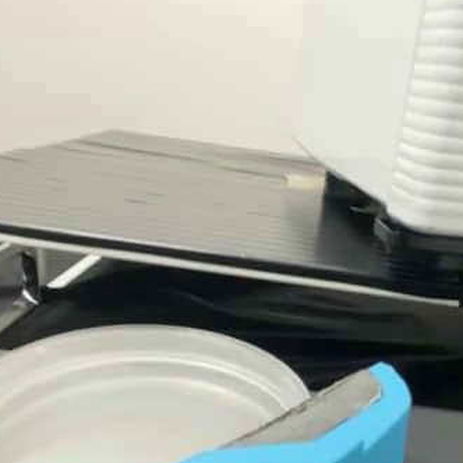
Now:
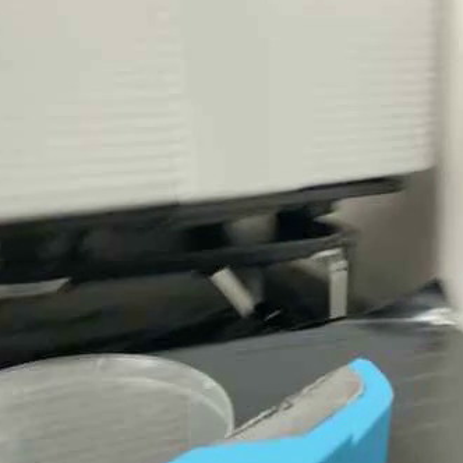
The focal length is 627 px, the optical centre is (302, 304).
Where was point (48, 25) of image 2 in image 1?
out of view
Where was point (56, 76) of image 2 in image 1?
out of view
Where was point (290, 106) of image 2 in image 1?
out of view
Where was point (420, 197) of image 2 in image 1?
out of view
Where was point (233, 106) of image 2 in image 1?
out of view
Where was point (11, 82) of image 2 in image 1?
out of view
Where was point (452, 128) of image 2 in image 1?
out of view
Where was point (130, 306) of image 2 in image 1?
[427, 318]
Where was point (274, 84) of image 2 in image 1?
out of view
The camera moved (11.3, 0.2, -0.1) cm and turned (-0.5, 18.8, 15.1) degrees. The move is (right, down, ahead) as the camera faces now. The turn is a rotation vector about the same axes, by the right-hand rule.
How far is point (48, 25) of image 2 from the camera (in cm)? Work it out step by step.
In image 1: out of view, so can't triangulate
Depth by eye ≈ 29.8 cm
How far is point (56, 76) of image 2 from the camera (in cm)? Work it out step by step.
In image 1: out of view, so can't triangulate
Depth by eye ≈ 30.6 cm
